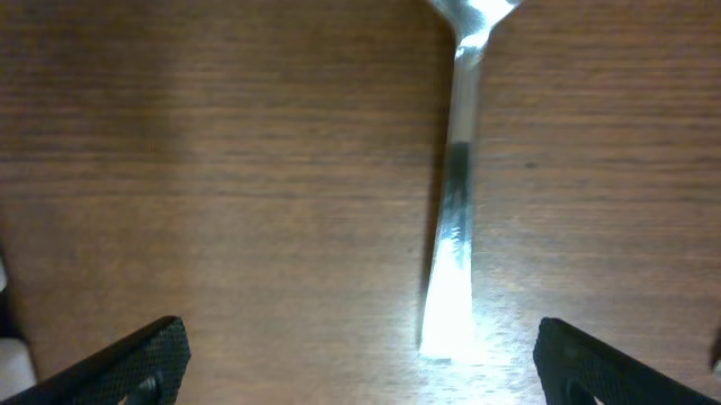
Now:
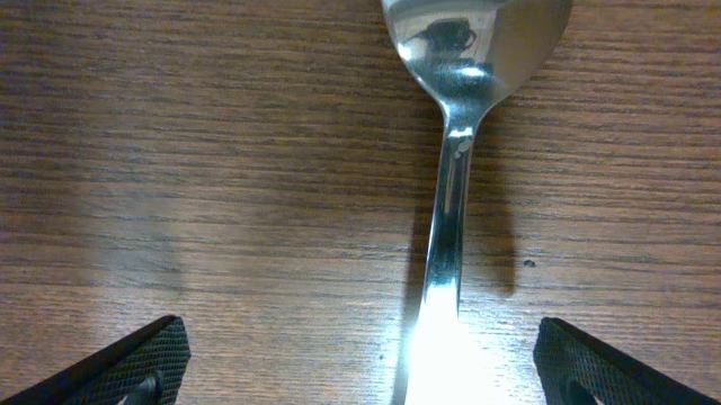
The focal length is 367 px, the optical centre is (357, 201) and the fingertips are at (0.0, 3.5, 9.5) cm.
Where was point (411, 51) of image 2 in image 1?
out of view
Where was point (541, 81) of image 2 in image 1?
[538, 9]
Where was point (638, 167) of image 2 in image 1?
[621, 79]
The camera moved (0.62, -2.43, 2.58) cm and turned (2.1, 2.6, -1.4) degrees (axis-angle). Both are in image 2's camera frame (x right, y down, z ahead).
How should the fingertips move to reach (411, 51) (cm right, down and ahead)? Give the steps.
Match in image 1: out of view, so can't triangulate
Depth by eye ≈ 7.8 cm
Right of the camera = (x - centre x) × depth / focal length = (411 - 357) × 7.8 / 367 = 1.1 cm
Down from the camera = (y - centre y) × depth / focal length = (51 - 201) × 7.8 / 367 = -3.2 cm
Offset = (right, down, depth) - fingertips = (1.1, -3.2, 7.8) - (0.0, 3.5, 9.5) = (1.1, -6.7, -1.7) cm
Is that point where the fingertips would close? no
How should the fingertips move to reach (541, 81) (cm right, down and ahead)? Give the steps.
Match in image 1: (538, 9)
Lens distortion: small
Corrected for the turn = (538, 9) rotated by (-2.1, -2.6, 1.4) degrees = (519, 34)
Shift in y = 34 - 81 = -47 px
Pixels from centre = 34 - 201 = -167 px
Depth = (focal length × move down - pixels from centre × move ahead) / shift = (367 × (-2.43) - (-167) × 2.58) / (-47) = (-891.81 - (-430.86)) / (-47) = -460.95 / (-47) = 9.8 cm
Right of the camera = (x - centre x) × depth / focal length = (541 - 357) × 9.8 / 367 = 4.9 cm
Down from the camera = (y - centre y) × depth / focal length = (81 - 201) × 9.8 / 367 = -3.2 cm
Offset = (right, down, depth) - fingertips = (4.9, -3.2, 9.8) - (0.0, 3.5, 9.5) = (4.9, -6.7, 0.3) cm
Is that point where the fingertips would close? no
